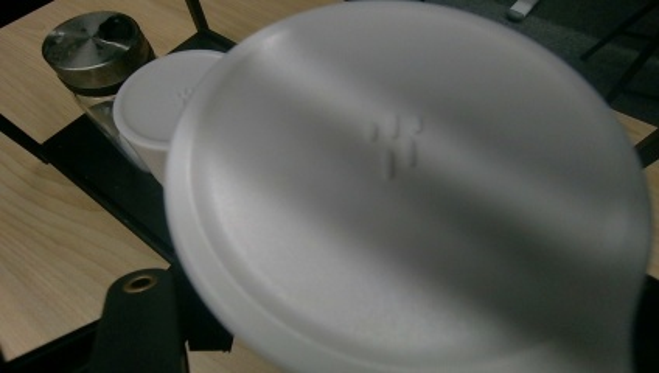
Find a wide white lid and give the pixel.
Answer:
(404, 193)

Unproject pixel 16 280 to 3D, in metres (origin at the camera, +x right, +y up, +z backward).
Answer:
(-0.230, -0.068, -0.247)

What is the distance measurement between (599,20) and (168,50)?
5.762 feet

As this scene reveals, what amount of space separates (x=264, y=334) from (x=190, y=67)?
0.435 ft

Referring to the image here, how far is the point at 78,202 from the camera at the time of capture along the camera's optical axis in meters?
0.279

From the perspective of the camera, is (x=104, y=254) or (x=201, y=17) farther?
(x=201, y=17)

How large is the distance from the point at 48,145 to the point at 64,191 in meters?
0.045

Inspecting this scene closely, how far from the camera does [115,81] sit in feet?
0.645

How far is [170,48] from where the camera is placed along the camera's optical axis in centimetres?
37.6

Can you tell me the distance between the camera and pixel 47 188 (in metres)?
0.286

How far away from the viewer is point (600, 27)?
4.540 feet

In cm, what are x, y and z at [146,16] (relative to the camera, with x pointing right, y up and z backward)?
(-22.0, 20.8, -40.6)

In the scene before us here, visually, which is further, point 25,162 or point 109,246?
point 25,162

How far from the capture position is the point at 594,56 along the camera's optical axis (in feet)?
4.189

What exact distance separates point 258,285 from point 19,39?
0.503 m

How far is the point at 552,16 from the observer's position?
1423mm

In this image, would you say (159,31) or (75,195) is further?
(159,31)

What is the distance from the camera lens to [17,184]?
0.288 m
